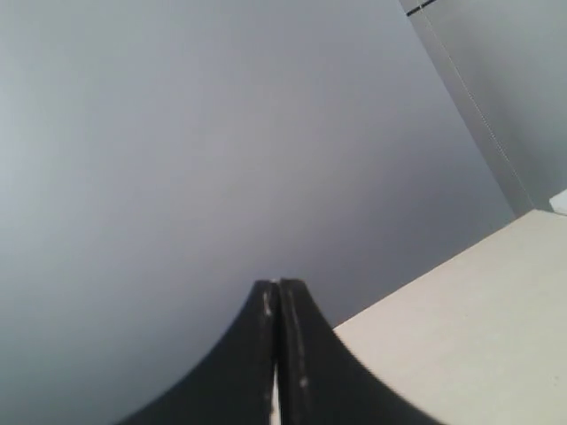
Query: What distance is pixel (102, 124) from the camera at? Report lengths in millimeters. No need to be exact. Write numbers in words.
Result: Eight hundred fifty-five millimetres.
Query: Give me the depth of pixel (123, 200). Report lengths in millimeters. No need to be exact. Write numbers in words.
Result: Eight hundred seventy-three millimetres.
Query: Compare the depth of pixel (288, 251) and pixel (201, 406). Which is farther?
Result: Pixel (288, 251).
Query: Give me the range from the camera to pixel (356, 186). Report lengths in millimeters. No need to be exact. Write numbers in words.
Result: Nine hundred sixteen millimetres.
